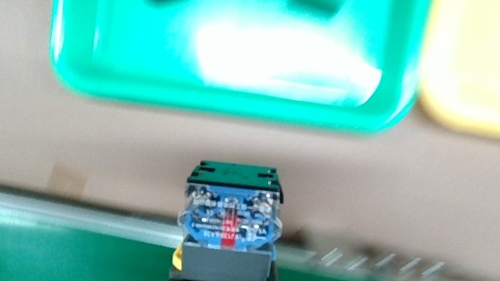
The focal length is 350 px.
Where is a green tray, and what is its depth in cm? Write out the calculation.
Pixel: (231, 47)
Opposite edges: (51, 33), (422, 33)
Apparent size = 422 − 51 = 371 px
Actual size ≈ 25.3 cm
Depth = focal length × actual size / apparent size = 350 × 25.3 / 371 = 23.9 cm
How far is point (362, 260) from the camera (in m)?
0.22
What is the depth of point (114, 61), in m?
0.27
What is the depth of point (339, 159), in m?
0.26
